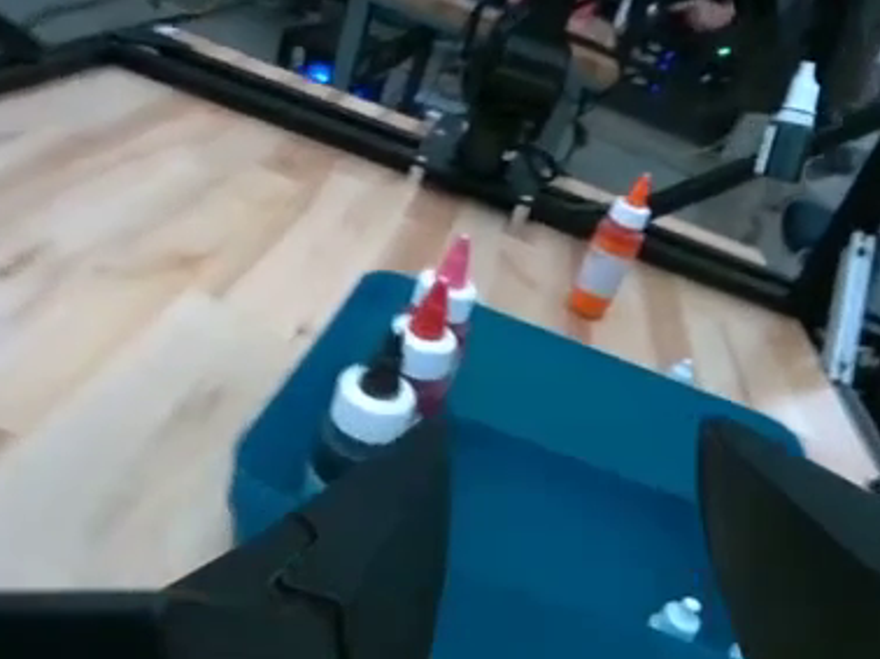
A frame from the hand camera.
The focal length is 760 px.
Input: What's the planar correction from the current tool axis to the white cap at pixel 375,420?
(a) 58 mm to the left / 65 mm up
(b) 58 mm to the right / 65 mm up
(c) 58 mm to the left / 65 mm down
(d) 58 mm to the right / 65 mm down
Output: c
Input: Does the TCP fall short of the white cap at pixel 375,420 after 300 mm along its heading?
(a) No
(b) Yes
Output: a
